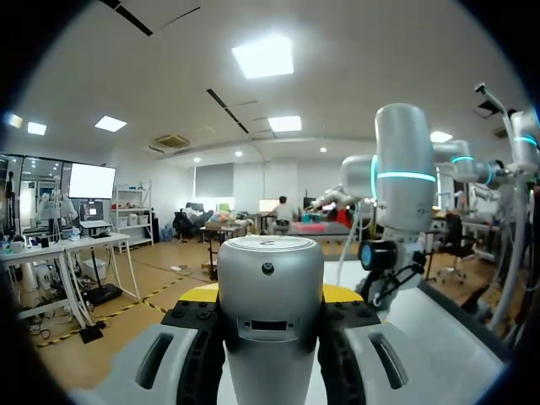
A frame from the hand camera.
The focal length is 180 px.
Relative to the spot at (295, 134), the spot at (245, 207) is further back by 1.32 m.
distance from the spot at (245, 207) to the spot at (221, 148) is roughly 1.84 m
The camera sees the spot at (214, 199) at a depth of 5.24 m.
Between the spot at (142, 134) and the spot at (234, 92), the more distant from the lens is the spot at (142, 134).
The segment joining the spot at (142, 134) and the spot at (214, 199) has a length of 2.94 m.
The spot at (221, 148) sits 4.20 m from the camera.
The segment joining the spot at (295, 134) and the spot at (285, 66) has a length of 2.30 m.
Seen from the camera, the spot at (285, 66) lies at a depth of 1.54 m.
